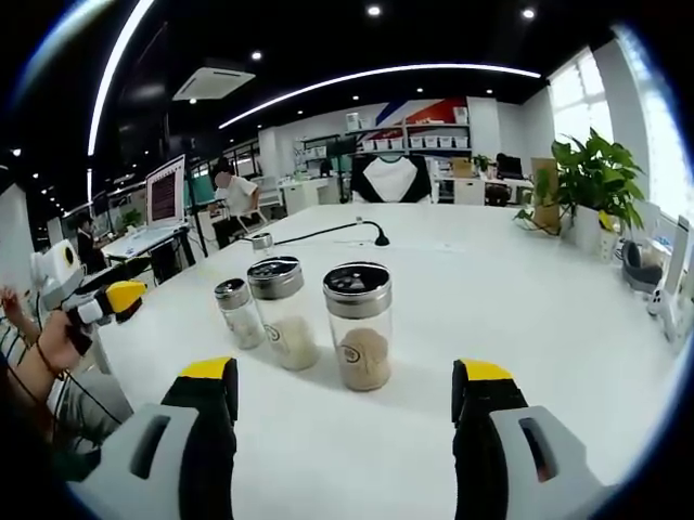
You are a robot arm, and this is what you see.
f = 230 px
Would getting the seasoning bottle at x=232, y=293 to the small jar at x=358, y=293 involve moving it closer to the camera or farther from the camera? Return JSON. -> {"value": "closer"}
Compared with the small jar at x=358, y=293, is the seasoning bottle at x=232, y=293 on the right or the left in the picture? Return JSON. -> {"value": "left"}
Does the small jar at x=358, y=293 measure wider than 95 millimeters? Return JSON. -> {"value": false}
